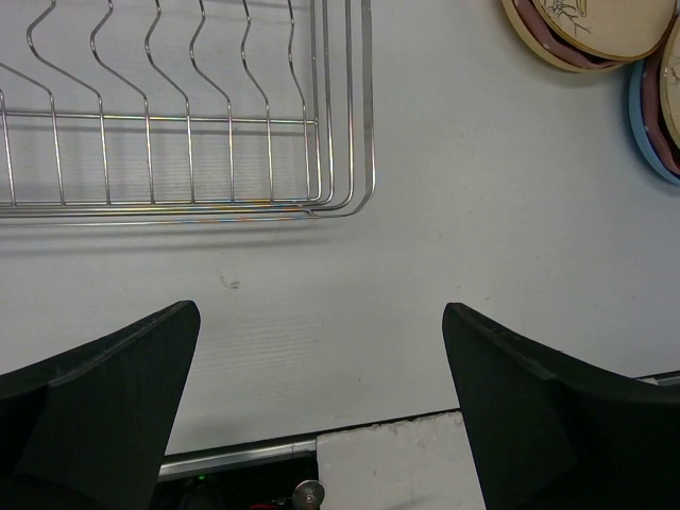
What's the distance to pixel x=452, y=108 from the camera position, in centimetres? The depth is 39.2 cm.
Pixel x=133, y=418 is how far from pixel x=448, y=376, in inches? Straight line: 13.8 in.
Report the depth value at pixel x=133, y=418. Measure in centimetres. The camera is 10.3 cm from pixel x=133, y=418.
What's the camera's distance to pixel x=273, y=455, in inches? Estimated at 14.3 in.
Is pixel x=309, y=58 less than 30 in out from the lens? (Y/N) Y
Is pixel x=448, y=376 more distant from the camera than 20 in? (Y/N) N
